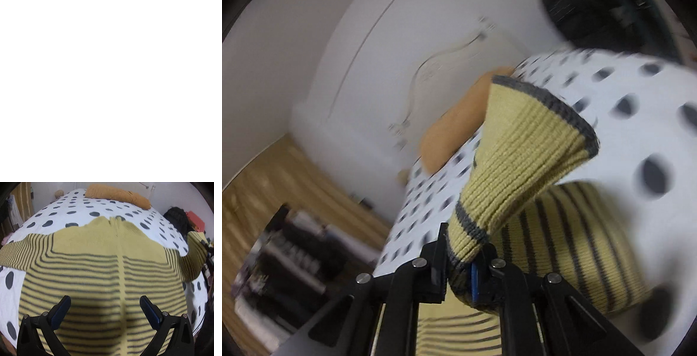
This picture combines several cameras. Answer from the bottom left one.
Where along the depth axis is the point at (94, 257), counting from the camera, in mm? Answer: 215 millimetres
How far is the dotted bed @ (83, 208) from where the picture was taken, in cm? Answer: 41.4 centimetres
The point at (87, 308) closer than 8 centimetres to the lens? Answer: no
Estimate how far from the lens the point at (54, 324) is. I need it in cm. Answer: 6.0 centimetres
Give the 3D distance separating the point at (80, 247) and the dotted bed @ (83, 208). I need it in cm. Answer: 40.0 centimetres
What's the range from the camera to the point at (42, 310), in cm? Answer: 12.8 centimetres
